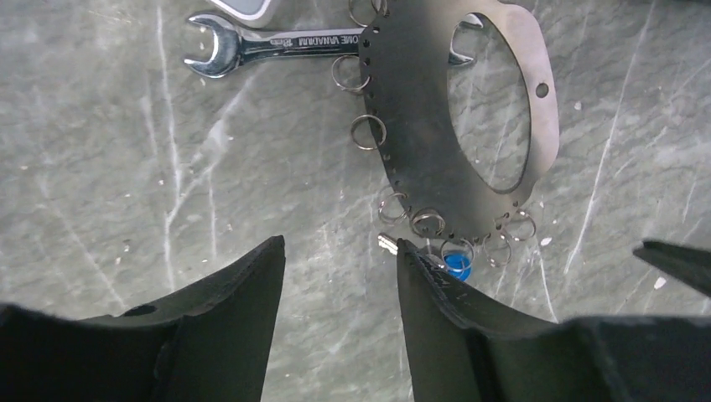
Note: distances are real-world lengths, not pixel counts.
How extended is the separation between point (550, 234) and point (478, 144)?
3.47 inches

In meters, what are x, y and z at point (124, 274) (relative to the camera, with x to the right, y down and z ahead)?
(-0.153, 0.047, 0.238)

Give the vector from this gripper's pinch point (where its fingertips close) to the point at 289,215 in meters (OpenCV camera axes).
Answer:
(-0.036, -0.009, 0.088)

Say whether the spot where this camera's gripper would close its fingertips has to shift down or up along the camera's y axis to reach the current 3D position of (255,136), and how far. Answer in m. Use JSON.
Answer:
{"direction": "up", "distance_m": 0.059}

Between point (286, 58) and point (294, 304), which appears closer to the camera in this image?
point (286, 58)

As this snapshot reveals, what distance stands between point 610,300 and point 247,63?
1.028ft

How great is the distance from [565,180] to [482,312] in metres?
0.214

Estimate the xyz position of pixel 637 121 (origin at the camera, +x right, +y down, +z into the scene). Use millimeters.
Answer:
(191, -56, 242)

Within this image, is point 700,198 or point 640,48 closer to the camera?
point 640,48

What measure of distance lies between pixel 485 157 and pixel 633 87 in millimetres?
107

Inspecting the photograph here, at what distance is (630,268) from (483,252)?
0.120m

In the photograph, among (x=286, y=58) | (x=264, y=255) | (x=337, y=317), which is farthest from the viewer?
(x=337, y=317)

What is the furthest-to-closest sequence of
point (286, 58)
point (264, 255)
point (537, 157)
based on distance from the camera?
1. point (537, 157)
2. point (286, 58)
3. point (264, 255)

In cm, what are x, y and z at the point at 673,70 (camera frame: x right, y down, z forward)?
(20.9, -8.7, 23.5)

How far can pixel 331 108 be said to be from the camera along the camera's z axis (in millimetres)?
222

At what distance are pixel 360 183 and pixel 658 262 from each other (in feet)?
0.510

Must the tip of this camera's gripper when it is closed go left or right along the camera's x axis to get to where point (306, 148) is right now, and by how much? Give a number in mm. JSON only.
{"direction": "left", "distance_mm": 24}

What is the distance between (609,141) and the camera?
0.800 feet

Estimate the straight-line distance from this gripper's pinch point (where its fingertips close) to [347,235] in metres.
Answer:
0.096

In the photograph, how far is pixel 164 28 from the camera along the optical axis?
0.202 metres

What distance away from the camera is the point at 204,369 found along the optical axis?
0.072 metres

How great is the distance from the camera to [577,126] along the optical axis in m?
0.239

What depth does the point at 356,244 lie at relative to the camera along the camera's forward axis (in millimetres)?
247

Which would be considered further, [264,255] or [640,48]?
[640,48]

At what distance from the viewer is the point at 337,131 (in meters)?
0.226

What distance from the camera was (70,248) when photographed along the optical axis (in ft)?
0.756

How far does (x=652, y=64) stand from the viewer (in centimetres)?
23.3
